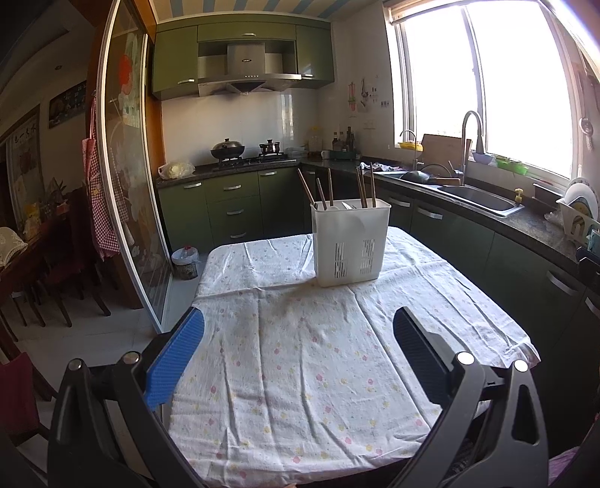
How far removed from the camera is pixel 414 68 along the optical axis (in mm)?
1231

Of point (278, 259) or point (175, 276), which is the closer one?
point (278, 259)

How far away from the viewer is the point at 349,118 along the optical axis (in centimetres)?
196.7

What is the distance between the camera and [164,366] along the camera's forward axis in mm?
70

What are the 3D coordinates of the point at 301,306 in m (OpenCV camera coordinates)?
(0.006, 0.107, 0.401)

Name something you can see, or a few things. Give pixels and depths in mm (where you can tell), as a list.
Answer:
- floral cloth (300, 360): 295 mm
- white slotted utensil holder (350, 244): 412 mm
- glass sliding door (131, 187)

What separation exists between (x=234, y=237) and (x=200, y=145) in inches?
40.99

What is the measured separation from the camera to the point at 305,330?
0.348 m

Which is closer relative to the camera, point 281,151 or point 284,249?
point 284,249

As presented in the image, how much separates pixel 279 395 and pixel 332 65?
2588 mm

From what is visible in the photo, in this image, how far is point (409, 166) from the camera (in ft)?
4.884

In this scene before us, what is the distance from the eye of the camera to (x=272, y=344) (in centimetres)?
32.4

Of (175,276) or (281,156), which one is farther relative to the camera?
(281,156)

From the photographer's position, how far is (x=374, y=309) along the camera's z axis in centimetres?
38.0

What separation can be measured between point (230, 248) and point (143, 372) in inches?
23.12

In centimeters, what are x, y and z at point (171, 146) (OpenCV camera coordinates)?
(-128.1, -101.0, 193.9)

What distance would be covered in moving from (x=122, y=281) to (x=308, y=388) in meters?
1.620

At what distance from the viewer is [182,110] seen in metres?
1.828
